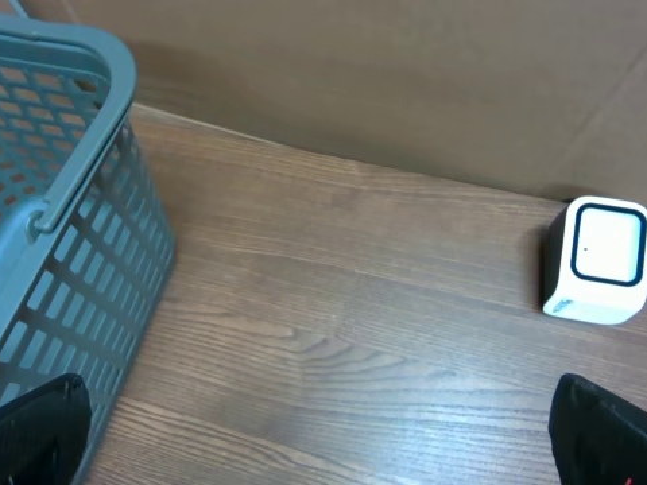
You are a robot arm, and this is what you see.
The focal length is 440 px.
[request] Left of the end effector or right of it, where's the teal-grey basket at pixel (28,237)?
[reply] left
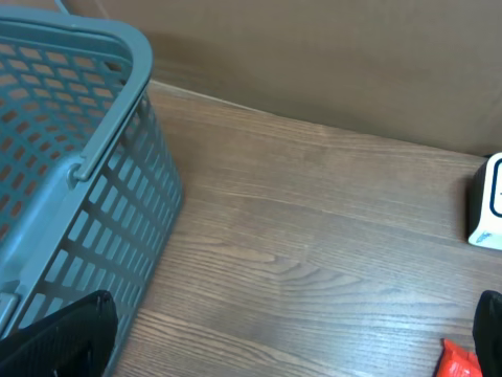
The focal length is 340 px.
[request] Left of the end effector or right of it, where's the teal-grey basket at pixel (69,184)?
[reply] left
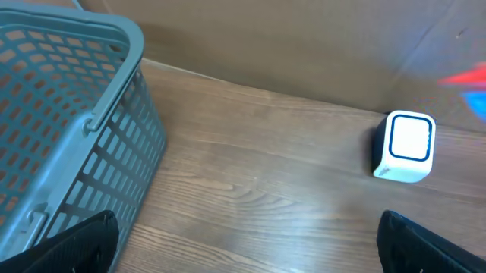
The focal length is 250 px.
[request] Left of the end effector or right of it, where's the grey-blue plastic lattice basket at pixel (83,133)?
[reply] left
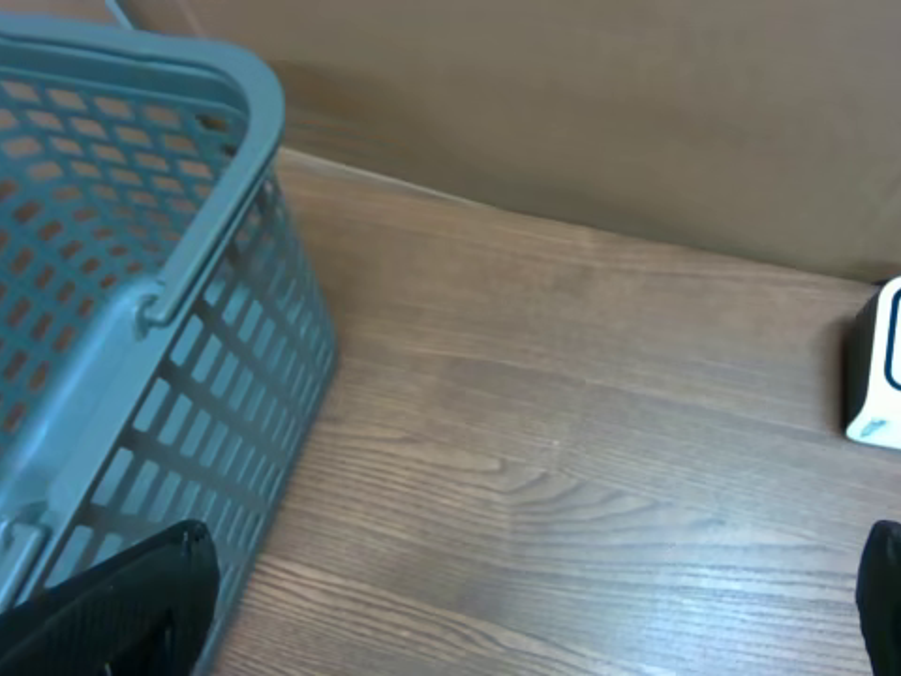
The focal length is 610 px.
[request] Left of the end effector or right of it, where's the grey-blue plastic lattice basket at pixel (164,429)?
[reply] left
